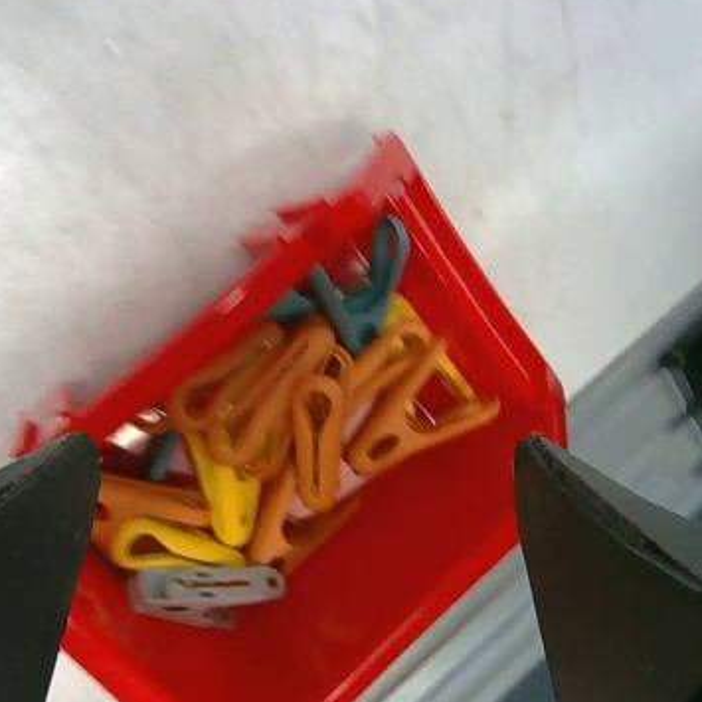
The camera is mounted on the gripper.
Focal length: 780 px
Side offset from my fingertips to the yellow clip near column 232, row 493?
left by 3 centimeters
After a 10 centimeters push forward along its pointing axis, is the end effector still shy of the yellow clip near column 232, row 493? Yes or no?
no
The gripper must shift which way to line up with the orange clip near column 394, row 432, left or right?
right
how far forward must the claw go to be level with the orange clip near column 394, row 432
roughly 7 centimeters
